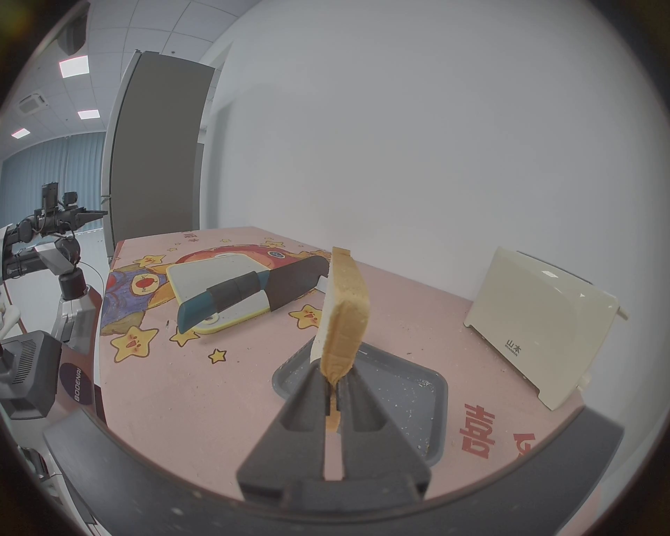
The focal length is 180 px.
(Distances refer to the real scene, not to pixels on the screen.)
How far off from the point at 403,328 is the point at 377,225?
327mm

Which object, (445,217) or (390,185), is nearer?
(445,217)

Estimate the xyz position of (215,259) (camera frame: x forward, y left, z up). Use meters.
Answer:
(0.392, 0.289, 0.020)

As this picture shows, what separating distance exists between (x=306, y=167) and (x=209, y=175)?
100.0cm

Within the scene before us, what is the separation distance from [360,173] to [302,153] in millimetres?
262

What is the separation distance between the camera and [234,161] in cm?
86.9

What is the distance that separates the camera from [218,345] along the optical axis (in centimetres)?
17.4

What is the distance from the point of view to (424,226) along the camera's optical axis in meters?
0.44

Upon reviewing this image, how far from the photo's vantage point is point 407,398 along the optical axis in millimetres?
147

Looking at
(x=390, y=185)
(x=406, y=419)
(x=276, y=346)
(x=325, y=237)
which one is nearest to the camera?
(x=406, y=419)

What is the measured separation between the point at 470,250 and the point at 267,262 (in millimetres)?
502

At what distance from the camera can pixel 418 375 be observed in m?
0.17

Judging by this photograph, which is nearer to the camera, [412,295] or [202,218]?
[412,295]

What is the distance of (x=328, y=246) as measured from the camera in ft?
2.03

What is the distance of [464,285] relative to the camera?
40.5 centimetres

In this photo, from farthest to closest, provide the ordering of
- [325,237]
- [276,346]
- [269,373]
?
[325,237] > [276,346] > [269,373]

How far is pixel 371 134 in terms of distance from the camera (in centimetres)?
45.6

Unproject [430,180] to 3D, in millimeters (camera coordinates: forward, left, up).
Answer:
(403, -246, 222)

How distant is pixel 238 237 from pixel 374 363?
0.64 metres

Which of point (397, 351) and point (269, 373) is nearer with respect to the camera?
point (269, 373)

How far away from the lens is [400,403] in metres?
0.14

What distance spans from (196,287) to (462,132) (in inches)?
26.51

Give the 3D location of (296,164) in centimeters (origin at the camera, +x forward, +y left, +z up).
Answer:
(62.8, 14.7, 39.2)
